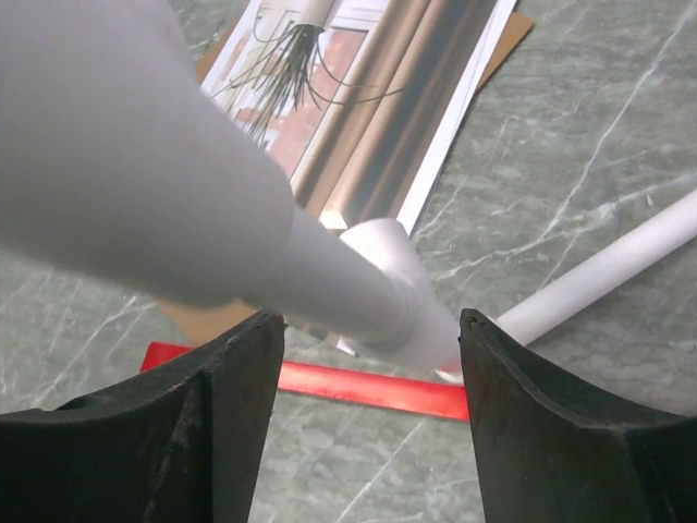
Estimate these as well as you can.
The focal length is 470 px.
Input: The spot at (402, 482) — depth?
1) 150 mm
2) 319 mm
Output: 2
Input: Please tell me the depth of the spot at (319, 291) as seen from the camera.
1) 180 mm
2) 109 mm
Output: 2
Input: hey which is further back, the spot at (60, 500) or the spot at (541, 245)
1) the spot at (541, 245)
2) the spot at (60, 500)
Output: 1
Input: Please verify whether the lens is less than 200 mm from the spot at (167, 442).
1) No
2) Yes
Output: 2
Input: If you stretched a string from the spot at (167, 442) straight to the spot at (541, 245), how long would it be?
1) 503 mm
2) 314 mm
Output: 2
